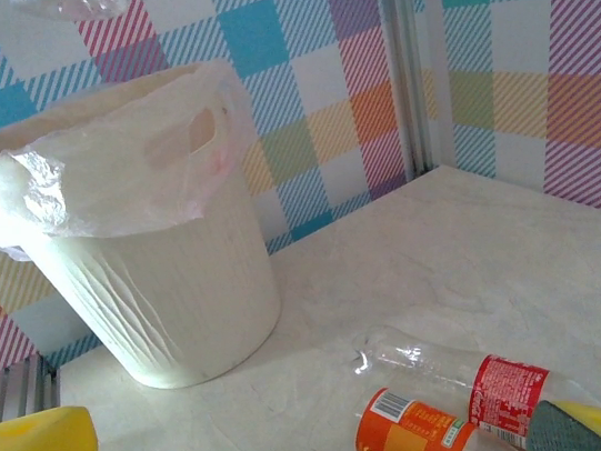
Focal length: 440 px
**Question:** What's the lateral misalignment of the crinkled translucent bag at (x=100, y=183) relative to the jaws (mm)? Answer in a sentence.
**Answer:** Relative to the jaws, the side-to-side position of the crinkled translucent bag at (x=100, y=183) is 157 millimetres left.

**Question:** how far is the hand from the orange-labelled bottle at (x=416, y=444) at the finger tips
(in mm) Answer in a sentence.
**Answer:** The gap from the gripper tips to the orange-labelled bottle at (x=416, y=444) is around 248 millimetres.

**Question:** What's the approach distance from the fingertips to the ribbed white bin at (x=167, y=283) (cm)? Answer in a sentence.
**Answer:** The fingertips would draw even with the ribbed white bin at (x=167, y=283) after a forward move of 30.0 centimetres.

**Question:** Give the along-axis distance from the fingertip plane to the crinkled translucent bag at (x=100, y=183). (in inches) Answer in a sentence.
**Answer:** The axial distance from the jaws to the crinkled translucent bag at (x=100, y=183) is 10.0 inches.

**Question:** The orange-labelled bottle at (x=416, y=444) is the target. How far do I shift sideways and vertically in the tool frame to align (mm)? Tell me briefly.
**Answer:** Move 77 millimetres right and 180 millimetres down.

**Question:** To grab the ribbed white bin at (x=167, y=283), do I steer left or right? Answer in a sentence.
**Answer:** To reach the ribbed white bin at (x=167, y=283), the hand has to go left.

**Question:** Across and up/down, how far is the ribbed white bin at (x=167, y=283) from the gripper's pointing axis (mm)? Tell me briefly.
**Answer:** Move 136 millimetres left and 132 millimetres down.

